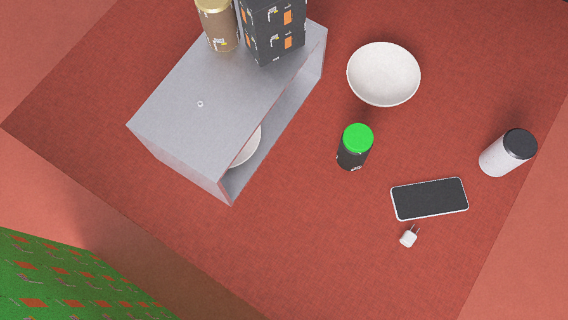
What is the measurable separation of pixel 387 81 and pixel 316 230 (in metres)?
0.394

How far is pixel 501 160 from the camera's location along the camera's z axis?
32.90 inches

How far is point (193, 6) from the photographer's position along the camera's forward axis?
1.078 m

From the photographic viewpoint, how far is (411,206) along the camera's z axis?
0.884 m

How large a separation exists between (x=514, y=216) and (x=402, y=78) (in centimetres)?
105.8

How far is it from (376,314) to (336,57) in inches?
23.25

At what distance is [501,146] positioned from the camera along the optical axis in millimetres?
818

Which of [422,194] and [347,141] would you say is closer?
[347,141]

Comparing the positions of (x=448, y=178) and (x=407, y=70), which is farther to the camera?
(x=407, y=70)

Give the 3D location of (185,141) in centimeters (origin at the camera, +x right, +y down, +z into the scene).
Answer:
(-17.8, -3.3, 75.5)

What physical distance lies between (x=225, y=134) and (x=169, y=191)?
244 mm

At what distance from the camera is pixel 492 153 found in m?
0.852

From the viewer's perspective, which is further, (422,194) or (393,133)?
(393,133)

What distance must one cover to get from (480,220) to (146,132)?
699mm

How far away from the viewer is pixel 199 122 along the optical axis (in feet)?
2.515

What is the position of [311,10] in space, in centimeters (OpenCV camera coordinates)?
(7.0, -38.1, 106.6)

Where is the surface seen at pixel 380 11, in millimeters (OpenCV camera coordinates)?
(246, -376, 1060)

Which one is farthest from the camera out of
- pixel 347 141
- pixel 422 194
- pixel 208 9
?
pixel 422 194

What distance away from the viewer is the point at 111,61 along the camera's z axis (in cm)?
102.9

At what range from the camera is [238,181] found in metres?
0.910

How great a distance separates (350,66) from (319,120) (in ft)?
0.472

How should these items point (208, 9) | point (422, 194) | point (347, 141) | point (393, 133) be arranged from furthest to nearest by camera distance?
point (393, 133)
point (422, 194)
point (347, 141)
point (208, 9)

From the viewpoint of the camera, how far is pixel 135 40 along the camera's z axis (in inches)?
41.23
